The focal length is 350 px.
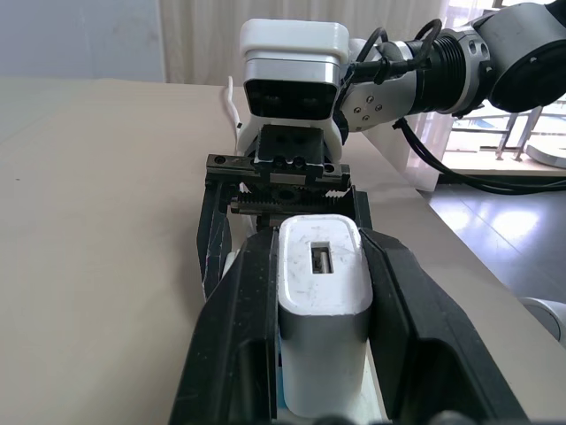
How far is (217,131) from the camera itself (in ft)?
1.351

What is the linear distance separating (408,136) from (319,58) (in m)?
0.201

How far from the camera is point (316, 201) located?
201mm

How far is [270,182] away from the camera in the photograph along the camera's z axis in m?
0.188

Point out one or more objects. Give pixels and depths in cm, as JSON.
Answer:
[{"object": "white charger", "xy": [320, 302], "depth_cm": 7.7}]

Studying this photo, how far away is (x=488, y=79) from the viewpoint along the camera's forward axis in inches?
9.95

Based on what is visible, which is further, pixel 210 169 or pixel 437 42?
pixel 437 42

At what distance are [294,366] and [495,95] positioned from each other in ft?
0.882

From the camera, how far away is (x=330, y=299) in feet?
0.253

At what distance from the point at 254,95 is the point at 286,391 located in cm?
12.0

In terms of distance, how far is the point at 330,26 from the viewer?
5.62 inches

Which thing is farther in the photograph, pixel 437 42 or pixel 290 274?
pixel 437 42

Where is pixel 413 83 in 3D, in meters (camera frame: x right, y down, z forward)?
(0.094, -0.094, 0.251)

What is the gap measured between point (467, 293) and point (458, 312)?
0.548 ft

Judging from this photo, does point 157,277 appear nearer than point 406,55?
Yes

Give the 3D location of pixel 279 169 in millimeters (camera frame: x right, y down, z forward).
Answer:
(-2, -22, 176)

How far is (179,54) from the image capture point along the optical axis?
102.4 cm

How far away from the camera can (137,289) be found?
0.190 metres
